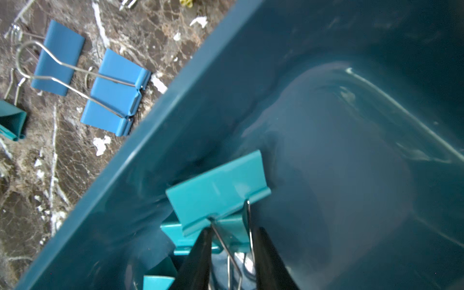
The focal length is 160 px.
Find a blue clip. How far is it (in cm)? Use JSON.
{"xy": [211, 195], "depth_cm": 8.2}
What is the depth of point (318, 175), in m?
0.097
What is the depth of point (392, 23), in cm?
6.4
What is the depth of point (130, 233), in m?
0.099
